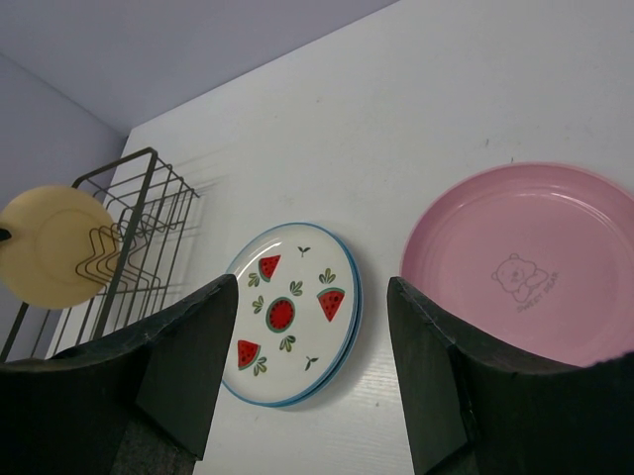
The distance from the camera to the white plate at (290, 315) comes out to 44 cm.
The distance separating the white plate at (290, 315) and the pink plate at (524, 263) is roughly 25 cm.
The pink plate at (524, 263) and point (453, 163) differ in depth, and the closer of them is the pink plate at (524, 263).
